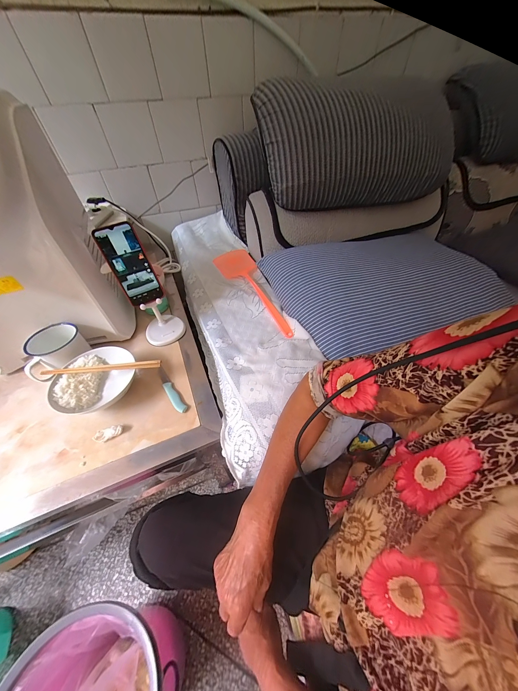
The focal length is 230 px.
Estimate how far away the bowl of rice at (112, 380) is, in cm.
47.4
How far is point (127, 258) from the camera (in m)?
0.48
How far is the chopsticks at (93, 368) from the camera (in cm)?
46.1
